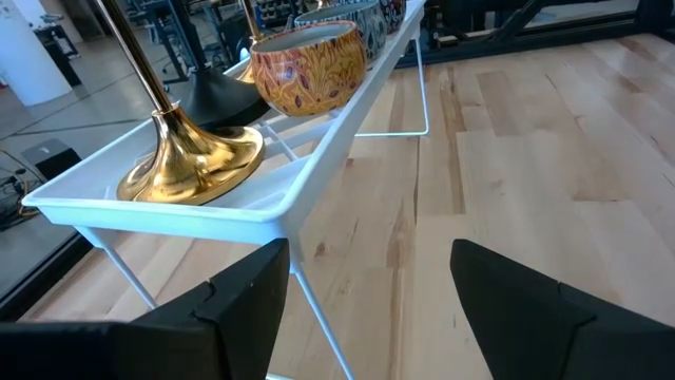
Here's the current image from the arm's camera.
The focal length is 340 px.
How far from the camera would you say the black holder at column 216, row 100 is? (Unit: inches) 7in
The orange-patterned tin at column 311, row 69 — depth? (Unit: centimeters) 17cm
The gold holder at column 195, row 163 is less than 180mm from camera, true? yep
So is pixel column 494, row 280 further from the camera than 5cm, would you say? yep
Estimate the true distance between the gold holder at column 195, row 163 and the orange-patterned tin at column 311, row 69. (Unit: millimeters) 75mm
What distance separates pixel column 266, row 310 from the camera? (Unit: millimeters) 83mm
